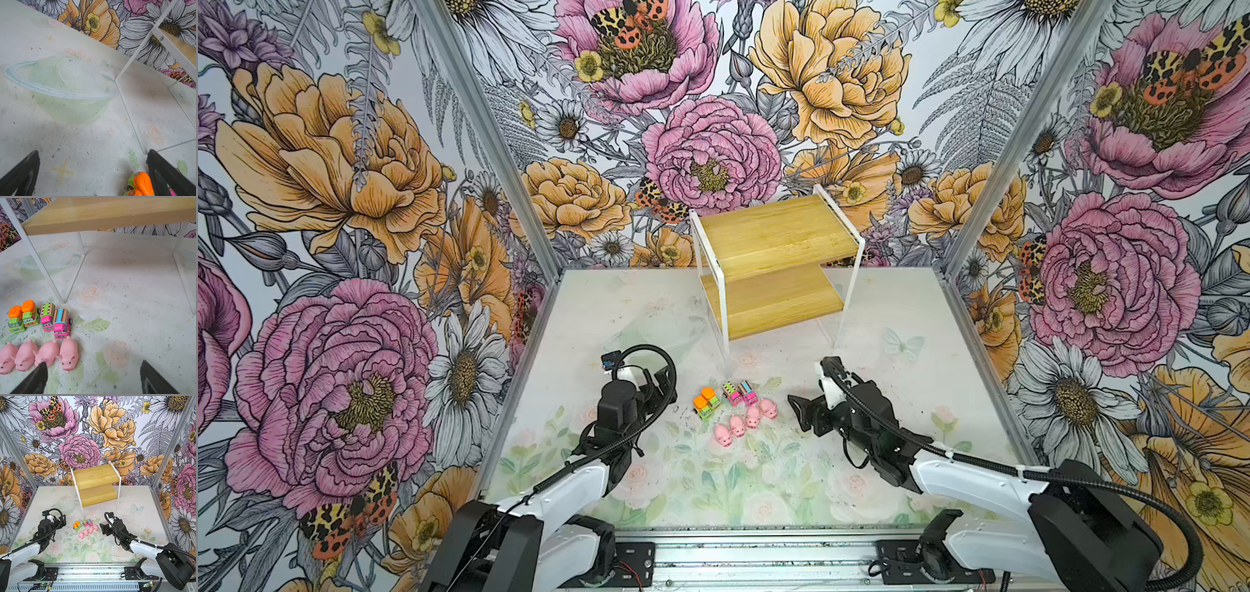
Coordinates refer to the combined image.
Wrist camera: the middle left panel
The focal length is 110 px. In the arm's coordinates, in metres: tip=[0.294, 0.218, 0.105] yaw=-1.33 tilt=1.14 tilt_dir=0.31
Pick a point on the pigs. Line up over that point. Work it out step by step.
Pigs: at (68, 354)
Where the gripper would land: (103, 381)
Error right in the picture ≈ -0.053 m
Error up in the picture ≈ 0.033 m
Picture right, in the arm's axes = (cos(yaw), sin(yaw)) = (cos(-1.33), sin(-1.33)) = (0.238, -0.971)
Picture up, in the arm's axes = (-sin(yaw), cos(yaw)) = (0.971, 0.238)
Move = error right × picture right + error up × picture up = -0.053 × (0.238, -0.971) + 0.033 × (0.971, 0.238) = (0.019, 0.059) m
Target = tip + move = (0.294, 0.218) + (0.019, 0.059) = (0.313, 0.277) m
Distance to move = √(0.019² + 0.059²) = 0.062 m
Lined up to begin with (within 0.02 m)? 0.062 ≥ 0.02, so no
